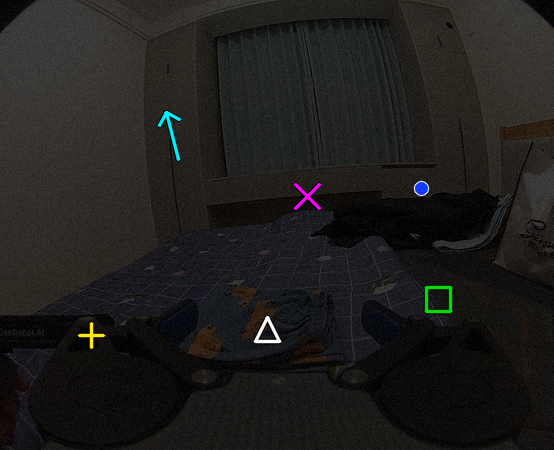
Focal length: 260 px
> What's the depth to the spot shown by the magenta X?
1.942 m
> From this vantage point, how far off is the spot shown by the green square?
0.455 m
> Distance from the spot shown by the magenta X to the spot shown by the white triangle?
1.677 m
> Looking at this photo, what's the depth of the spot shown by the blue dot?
1.717 m
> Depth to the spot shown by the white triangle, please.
0.347 m
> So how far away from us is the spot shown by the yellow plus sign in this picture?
0.068 m
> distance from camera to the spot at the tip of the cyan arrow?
1.866 m
